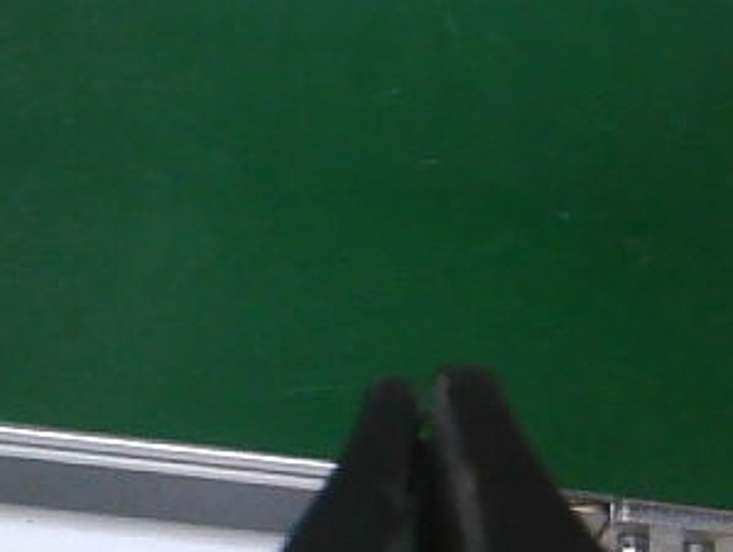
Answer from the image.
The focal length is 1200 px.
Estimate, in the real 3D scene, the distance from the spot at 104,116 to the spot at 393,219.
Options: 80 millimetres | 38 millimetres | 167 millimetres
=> 80 millimetres
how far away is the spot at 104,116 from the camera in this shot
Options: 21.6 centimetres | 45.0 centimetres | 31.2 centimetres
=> 31.2 centimetres
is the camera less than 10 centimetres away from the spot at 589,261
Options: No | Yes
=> No
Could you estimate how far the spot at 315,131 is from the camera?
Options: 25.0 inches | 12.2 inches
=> 12.2 inches
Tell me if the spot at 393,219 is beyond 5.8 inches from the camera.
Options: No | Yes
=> Yes
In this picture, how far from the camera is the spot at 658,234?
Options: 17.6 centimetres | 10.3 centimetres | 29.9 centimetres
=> 29.9 centimetres
